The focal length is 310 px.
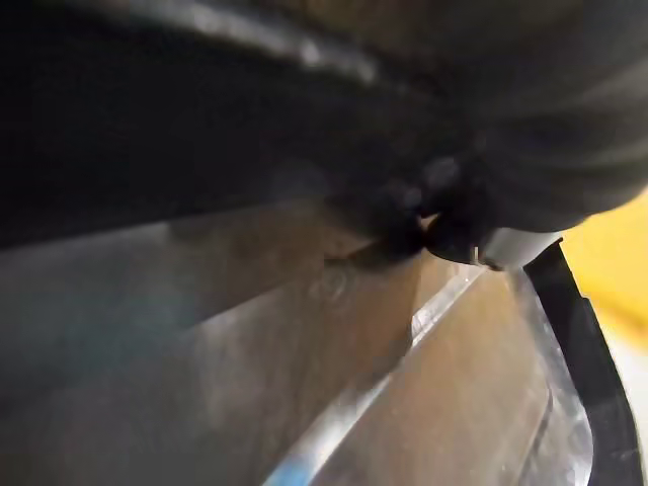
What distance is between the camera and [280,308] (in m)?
0.060

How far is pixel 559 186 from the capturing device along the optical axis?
53 mm

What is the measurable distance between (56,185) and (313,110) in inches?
1.59

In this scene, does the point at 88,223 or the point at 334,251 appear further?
the point at 334,251

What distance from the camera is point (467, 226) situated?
0.270ft

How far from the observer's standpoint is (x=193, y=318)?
4.9 cm

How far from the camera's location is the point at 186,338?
0.048m

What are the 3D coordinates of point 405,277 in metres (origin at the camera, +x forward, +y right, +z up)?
(0.090, 0.022, -0.008)

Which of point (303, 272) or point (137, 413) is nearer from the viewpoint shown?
point (137, 413)

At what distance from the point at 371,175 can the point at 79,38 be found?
0.055 meters

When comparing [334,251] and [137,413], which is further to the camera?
[334,251]

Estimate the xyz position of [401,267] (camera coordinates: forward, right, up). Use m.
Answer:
(0.088, 0.020, -0.005)

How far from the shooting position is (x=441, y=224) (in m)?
0.098

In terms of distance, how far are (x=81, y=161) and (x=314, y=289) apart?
0.043m

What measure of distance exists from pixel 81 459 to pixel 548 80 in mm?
78

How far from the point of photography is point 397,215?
0.299ft

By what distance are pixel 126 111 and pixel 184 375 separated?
0.127ft

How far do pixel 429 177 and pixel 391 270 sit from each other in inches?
1.16

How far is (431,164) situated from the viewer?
83 mm

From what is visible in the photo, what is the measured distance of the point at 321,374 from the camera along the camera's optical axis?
64mm

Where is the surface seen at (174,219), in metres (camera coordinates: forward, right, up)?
(0.049, -0.025, 0.005)
